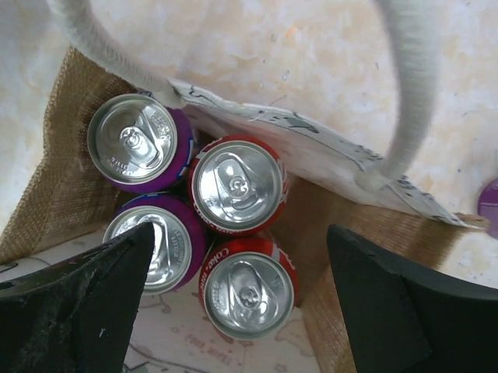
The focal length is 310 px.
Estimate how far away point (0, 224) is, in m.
0.29
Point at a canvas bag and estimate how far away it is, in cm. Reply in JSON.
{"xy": [68, 201], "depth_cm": 18.0}
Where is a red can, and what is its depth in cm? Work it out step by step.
Position in the image: (239, 180)
Edge pixels: (238, 135), (238, 235)
Size in the image = 235 - 135 = 100 px
Physical size ≈ 6.0 cm
Depth = focal length × physical size / size in the image = 310 × 6.0 / 100 = 18.6 cm
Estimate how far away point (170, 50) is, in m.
0.29
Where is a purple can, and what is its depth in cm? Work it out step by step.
Position in the image: (180, 249)
Edge pixels: (130, 201), (189, 279)
Size in the image = √((189 - 130)² + (279 - 201)²) = 98 px
Physical size ≈ 5.9 cm
Depth = focal length × physical size / size in the image = 310 × 5.9 / 98 = 18.7 cm
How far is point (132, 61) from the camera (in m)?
0.11
